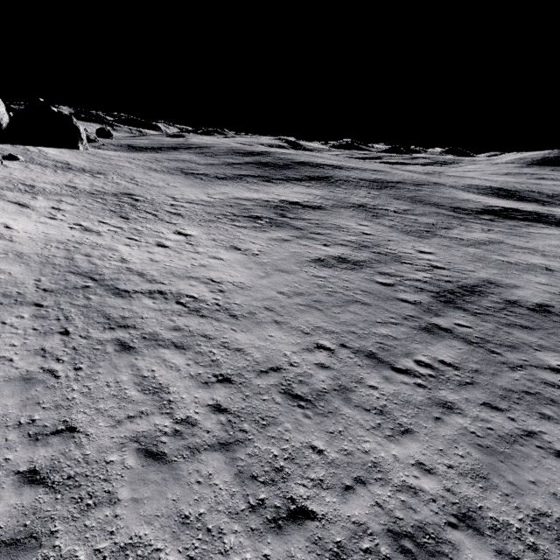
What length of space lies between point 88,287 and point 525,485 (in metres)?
16.7

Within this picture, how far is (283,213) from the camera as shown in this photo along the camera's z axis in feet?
103

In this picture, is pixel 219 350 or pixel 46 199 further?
pixel 46 199

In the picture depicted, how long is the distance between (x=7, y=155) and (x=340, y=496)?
49592mm

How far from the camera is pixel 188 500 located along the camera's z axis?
6.04 m

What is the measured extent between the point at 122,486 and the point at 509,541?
8665 mm

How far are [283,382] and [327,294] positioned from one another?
7174 millimetres

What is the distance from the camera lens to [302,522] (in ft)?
19.8

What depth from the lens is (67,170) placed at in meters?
36.2

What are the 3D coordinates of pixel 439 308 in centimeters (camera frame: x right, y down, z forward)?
(880, 157, 1544)

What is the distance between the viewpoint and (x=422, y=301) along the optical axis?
52.4 ft

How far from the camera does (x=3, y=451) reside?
6.17 metres

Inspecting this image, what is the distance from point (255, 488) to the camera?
647cm

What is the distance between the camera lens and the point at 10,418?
22.3ft

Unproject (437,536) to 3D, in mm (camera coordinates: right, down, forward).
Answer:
(3447, 5636, 6145)

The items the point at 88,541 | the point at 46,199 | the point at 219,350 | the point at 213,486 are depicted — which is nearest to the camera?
the point at 88,541

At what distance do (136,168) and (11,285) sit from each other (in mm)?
41518

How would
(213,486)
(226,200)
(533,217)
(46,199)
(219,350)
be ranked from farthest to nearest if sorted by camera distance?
(533,217)
(226,200)
(46,199)
(219,350)
(213,486)

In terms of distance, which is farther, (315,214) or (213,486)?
(315,214)

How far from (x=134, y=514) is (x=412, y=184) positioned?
60912 millimetres

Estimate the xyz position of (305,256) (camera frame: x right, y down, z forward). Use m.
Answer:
(1.88, -1.69, 20.38)

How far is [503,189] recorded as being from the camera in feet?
220
